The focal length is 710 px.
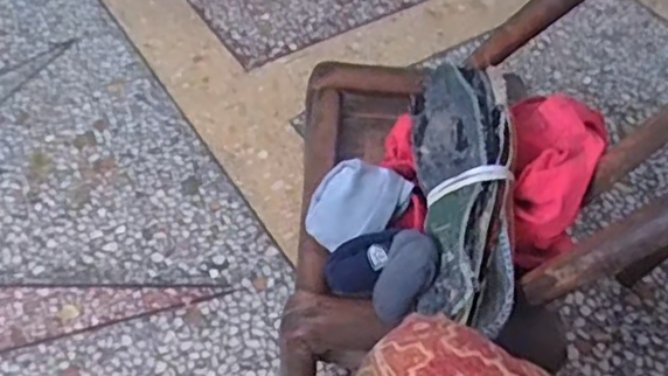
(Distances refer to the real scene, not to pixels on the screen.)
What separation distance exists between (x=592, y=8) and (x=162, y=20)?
33.80 inches

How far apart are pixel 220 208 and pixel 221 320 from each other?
192 millimetres

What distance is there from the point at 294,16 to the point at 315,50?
10.1cm

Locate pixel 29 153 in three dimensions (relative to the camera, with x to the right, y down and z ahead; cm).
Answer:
(-49.5, -5.6, 116.1)

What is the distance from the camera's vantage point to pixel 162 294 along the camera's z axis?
100.4 centimetres

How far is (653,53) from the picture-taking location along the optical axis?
4.491 ft

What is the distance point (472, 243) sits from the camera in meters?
0.616

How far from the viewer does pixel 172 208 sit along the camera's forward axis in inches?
43.22

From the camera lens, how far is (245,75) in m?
1.292

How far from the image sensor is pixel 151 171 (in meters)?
1.145

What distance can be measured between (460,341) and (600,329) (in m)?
0.644

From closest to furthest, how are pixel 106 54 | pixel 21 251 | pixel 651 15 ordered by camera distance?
pixel 21 251 → pixel 106 54 → pixel 651 15

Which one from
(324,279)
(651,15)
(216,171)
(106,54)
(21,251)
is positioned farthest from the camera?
(651,15)

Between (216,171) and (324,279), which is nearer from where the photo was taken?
(324,279)

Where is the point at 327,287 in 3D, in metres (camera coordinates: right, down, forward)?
(-0.006, 0.094, 0.673)

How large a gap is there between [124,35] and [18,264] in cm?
52.2

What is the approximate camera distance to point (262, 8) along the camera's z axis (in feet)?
4.666

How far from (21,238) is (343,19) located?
721mm

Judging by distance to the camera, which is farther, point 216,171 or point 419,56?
point 419,56

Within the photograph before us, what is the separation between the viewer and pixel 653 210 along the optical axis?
1.784 ft

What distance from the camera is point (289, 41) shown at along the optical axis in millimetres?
1370

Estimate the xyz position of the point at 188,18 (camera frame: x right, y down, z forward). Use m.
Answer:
(-0.285, -0.333, 1.398)

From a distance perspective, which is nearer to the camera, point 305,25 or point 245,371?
point 245,371
